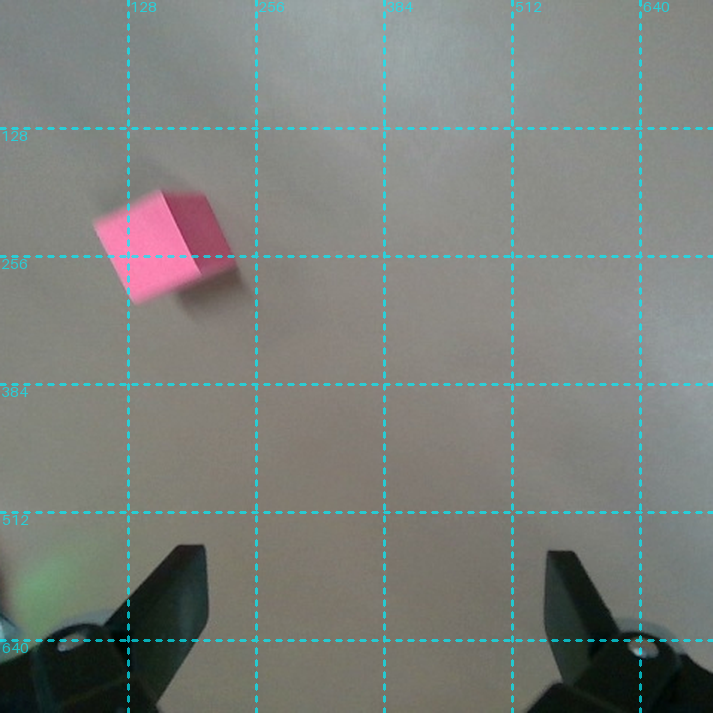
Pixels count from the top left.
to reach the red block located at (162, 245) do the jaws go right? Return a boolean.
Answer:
False
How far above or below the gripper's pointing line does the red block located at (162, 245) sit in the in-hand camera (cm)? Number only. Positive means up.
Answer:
12.3
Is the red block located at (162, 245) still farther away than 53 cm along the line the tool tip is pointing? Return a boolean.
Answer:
False
